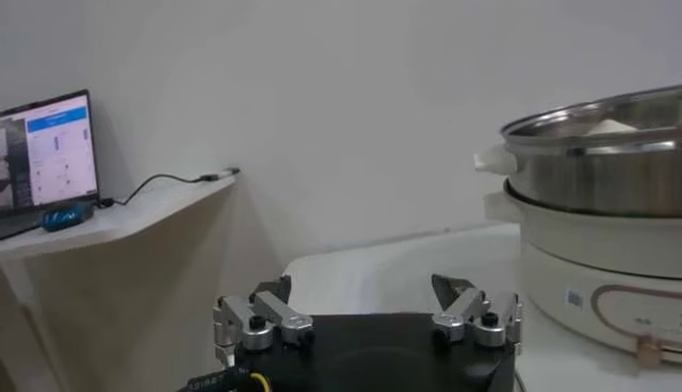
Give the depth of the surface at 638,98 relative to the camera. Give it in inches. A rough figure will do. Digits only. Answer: 19
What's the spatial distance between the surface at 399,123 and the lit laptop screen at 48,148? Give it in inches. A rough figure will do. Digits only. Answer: 31
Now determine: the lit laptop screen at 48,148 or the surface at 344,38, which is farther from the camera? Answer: lit laptop screen at 48,148
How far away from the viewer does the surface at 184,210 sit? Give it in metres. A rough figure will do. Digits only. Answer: 0.82
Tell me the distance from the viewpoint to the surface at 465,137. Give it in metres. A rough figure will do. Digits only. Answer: 0.68
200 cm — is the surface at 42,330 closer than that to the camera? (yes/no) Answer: yes
